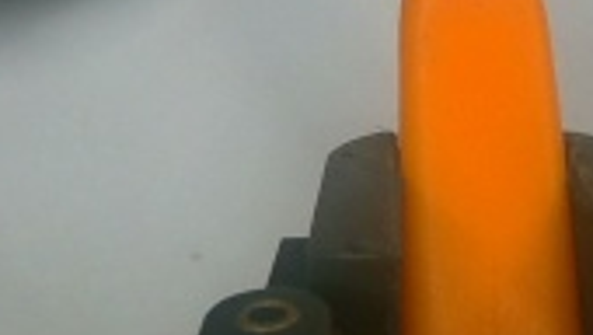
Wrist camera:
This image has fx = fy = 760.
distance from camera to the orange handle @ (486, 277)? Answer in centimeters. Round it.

9 centimeters

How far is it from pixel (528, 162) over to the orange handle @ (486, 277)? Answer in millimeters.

15 millimeters

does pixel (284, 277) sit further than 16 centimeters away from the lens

no

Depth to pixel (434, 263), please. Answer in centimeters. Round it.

9 centimeters

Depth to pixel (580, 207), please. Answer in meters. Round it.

0.09 meters

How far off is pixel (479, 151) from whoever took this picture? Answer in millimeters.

87 millimeters

